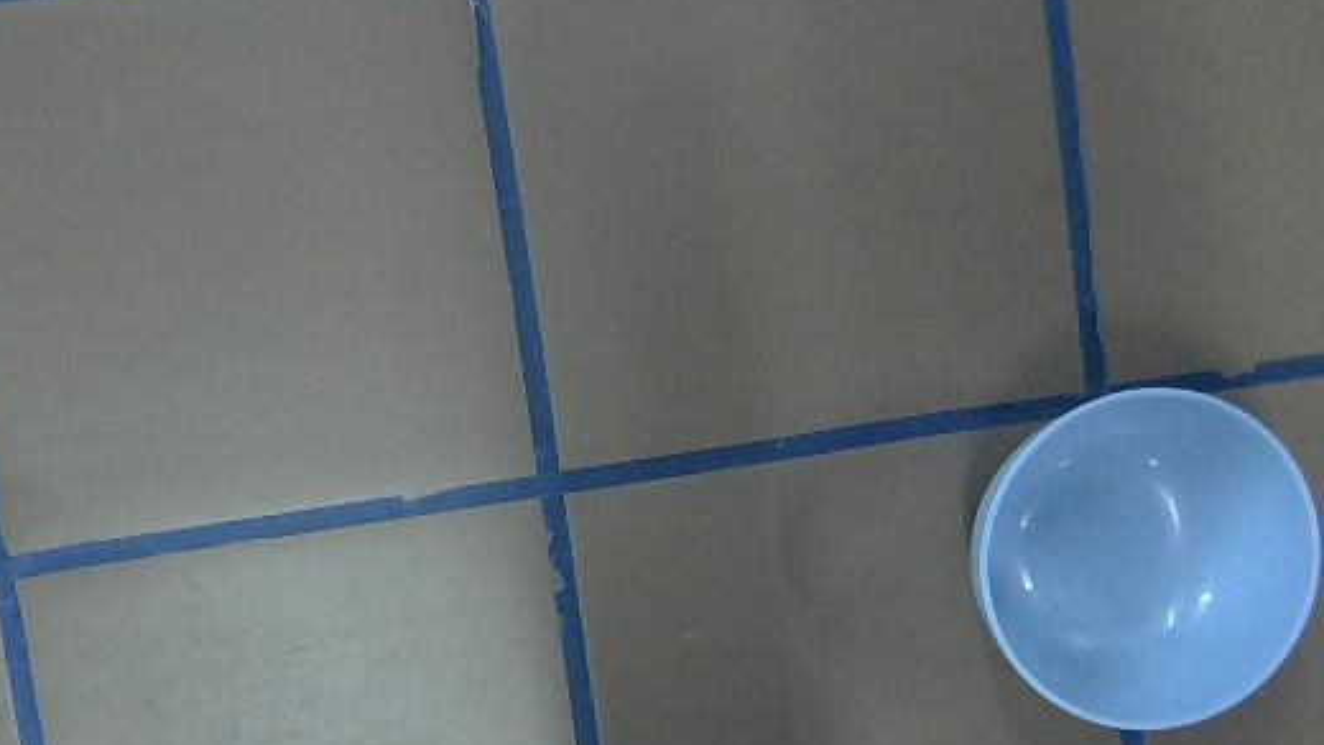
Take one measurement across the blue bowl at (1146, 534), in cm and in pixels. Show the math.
Physical size ≈ 13.8 cm
Opposite edges: (1065, 417), (1236, 701)
Apparent size = sqrt((1236 - 1065)^2 + (701 - 417)^2) = 332 px
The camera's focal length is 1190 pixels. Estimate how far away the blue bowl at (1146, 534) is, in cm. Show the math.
Depth = focal length * physical size / apparent size = 1190 * 13.8 / 332 = 49.5 cm
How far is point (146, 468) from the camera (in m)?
0.51
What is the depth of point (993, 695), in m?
0.53
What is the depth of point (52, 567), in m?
0.52
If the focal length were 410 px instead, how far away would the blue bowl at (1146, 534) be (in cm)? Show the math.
Depth = focal length * physical size / apparent size = 410 * 13.8 / 332 = 17.0 cm
